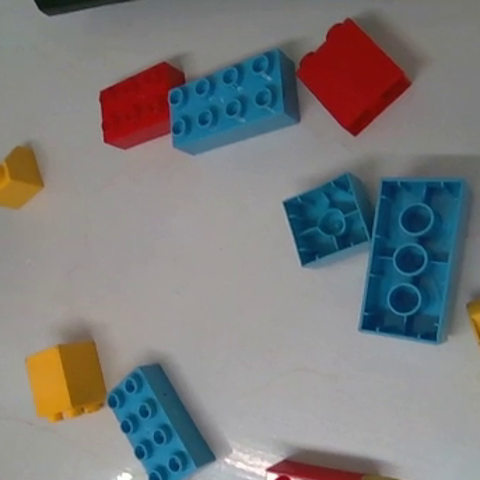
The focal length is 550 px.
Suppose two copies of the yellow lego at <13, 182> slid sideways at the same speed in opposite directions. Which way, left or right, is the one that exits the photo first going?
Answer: left
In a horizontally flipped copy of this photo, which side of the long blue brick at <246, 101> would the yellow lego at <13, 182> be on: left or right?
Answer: right
